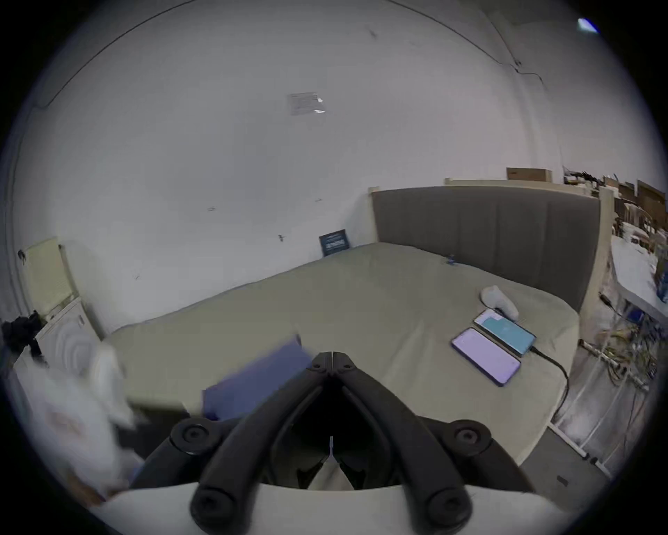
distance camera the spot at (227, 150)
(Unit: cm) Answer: Around 87.2cm.
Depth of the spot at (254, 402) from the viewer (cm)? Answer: Around 32.6cm.
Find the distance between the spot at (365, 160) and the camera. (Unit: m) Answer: Around 1.162m.
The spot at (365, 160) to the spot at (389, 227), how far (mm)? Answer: Around 501mm.
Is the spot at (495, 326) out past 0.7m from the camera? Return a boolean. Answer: False
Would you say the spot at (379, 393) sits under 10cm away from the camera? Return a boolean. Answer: True
